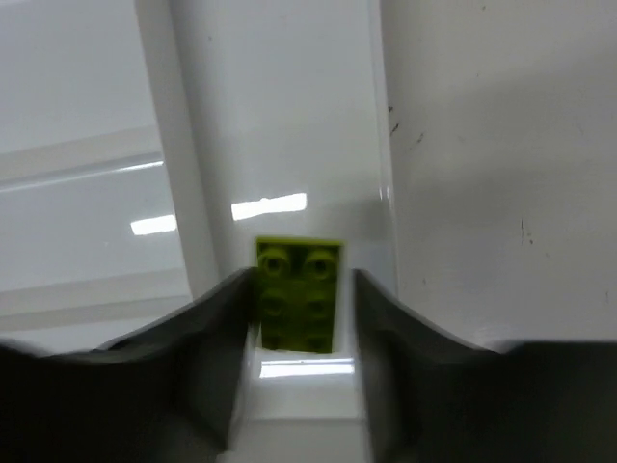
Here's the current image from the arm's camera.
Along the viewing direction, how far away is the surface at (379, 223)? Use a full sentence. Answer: The image puts the surface at (379, 223) at a depth of 200mm.
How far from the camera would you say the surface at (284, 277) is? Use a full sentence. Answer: Relative to the camera, the surface at (284, 277) sits at a depth of 137mm.
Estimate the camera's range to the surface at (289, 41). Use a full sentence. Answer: Looking through the camera, the surface at (289, 41) is about 193mm away.
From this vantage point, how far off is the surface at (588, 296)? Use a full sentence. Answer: The distance from the camera to the surface at (588, 296) is 195mm.
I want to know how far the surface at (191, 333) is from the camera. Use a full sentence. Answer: The surface at (191, 333) appears at a camera distance of 84mm.
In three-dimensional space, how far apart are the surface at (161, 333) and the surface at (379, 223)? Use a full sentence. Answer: The estimated distance from the surface at (379, 223) to the surface at (161, 333) is 137mm.
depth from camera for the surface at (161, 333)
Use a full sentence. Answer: Judging by eye, the surface at (161, 333) is 84mm from the camera.
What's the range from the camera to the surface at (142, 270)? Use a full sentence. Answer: The surface at (142, 270) is at a depth of 218mm.
